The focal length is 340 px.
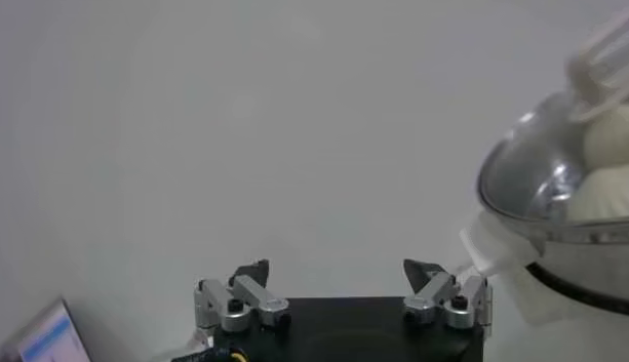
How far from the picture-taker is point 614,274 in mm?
197

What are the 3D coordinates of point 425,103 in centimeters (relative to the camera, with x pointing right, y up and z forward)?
(18.7, 13.1, 56.8)

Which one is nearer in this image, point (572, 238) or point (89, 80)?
point (572, 238)

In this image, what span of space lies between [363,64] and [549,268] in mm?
423

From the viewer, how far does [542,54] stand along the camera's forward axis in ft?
1.744

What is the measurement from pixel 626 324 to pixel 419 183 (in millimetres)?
393

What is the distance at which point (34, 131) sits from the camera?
2.234ft

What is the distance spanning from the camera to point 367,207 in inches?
24.27

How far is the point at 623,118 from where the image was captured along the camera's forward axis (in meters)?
0.297

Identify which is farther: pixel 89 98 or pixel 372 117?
pixel 89 98

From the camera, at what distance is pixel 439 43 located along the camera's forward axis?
547 millimetres

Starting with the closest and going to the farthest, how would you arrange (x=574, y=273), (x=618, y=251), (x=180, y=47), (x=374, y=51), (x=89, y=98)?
(x=618, y=251) → (x=574, y=273) → (x=374, y=51) → (x=180, y=47) → (x=89, y=98)

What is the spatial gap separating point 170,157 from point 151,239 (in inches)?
7.07

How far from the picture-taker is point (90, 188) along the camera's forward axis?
686mm

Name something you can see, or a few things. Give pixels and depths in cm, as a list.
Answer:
- steamer [589,287]: 22.3 cm
- cover [537,173]: 35.7 cm

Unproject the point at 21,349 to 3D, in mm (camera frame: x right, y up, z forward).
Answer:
(-673, -386, 771)

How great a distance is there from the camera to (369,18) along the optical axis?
1.821 ft

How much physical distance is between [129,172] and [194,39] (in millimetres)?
286
